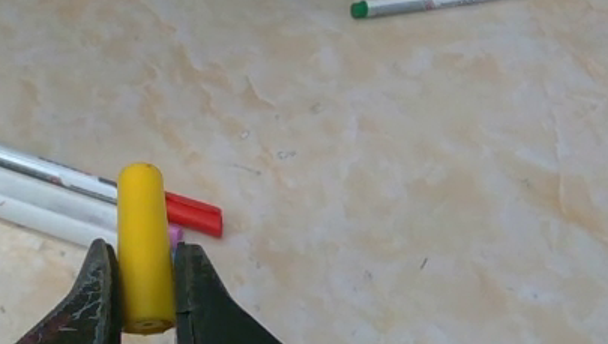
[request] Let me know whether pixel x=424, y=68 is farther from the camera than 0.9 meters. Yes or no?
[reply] no
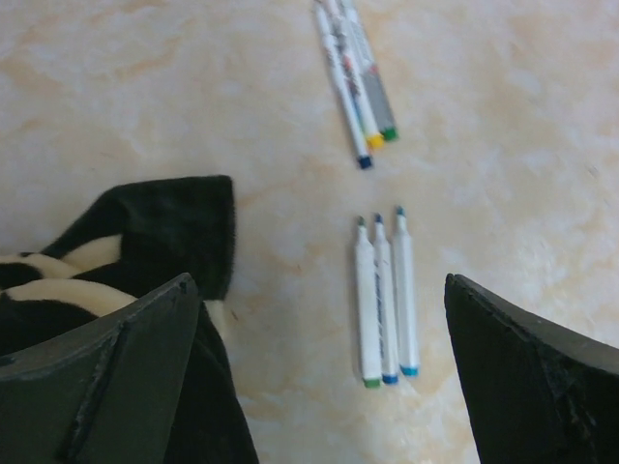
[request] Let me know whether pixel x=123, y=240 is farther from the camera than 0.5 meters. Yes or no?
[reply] no
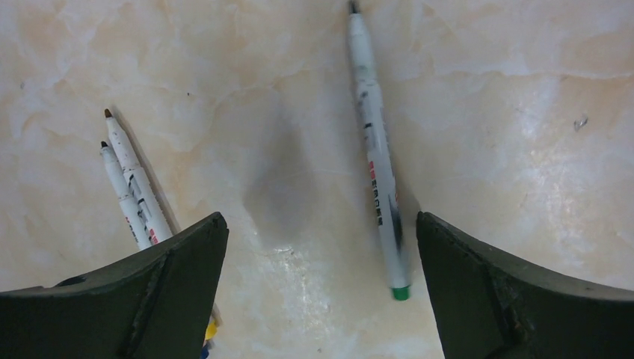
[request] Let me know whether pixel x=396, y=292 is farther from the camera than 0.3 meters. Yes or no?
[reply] no
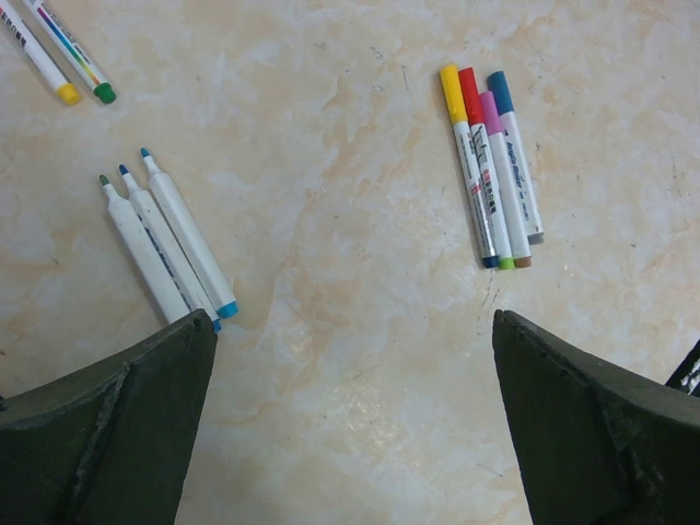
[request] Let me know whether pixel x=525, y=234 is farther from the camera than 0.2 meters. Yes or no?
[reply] yes
